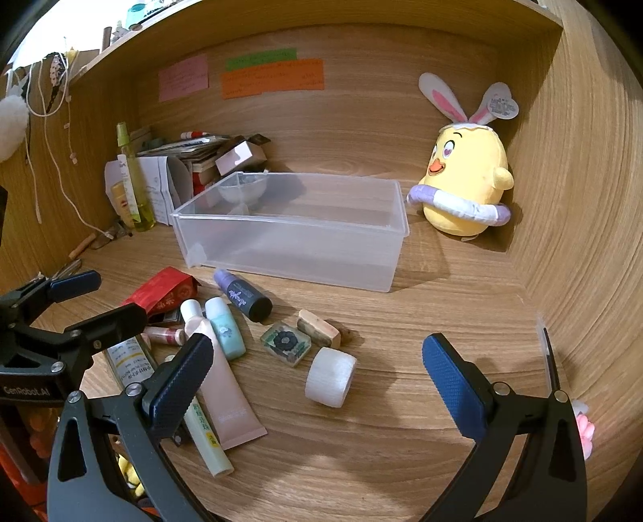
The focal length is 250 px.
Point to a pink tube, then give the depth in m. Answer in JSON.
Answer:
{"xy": [221, 386], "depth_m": 0.160}

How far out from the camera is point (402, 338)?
0.206m

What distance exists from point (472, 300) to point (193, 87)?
2.050ft

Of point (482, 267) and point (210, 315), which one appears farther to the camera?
point (482, 267)

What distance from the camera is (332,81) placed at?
349mm

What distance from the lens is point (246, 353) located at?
19.8cm

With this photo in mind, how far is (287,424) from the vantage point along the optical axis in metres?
0.147

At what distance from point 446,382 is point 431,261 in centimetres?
24.6

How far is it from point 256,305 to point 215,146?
337mm

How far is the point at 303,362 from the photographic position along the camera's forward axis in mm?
191

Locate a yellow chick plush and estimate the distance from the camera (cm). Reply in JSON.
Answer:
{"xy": [466, 181], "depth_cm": 26.6}

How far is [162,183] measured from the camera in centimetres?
34.9

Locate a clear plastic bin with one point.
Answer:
(289, 237)

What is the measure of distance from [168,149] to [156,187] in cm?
7.7

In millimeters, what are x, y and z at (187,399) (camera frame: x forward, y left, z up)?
(74, 48, -49)

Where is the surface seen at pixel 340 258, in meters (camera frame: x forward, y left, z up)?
(0.240, -0.023, 0.008)

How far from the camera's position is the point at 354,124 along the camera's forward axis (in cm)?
39.2

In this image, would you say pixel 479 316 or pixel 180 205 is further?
pixel 180 205

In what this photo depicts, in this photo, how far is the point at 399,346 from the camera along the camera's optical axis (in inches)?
7.83

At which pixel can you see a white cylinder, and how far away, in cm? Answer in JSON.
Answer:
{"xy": [332, 378], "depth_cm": 14.6}

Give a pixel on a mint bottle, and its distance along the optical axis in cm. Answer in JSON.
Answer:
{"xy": [225, 329], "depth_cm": 20.1}

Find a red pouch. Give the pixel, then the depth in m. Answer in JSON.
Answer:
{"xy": [161, 293], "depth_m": 0.214}

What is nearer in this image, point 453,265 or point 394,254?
point 394,254
